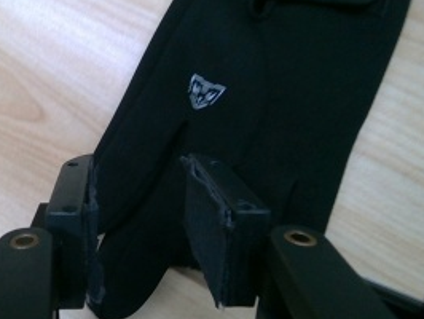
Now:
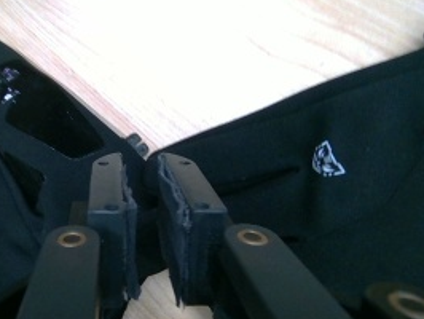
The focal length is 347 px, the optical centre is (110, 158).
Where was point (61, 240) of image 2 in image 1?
on the gripper
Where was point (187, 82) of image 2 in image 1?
out of view
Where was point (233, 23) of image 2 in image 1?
out of view
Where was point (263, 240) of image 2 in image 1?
on the gripper
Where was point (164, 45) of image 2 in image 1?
out of view
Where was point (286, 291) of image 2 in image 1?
on the gripper
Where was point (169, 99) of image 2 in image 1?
out of view
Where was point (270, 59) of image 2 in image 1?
out of view
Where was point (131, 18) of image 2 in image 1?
out of view
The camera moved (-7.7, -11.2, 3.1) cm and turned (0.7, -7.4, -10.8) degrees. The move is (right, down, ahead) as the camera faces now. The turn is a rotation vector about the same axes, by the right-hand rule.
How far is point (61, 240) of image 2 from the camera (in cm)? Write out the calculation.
Same point in image 1: it moves with the camera, so can't triangulate
Depth ≈ 6.9 cm
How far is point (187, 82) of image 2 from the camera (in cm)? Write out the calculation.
Same point in image 1: out of view, so can't triangulate
Depth ≈ 16.5 cm
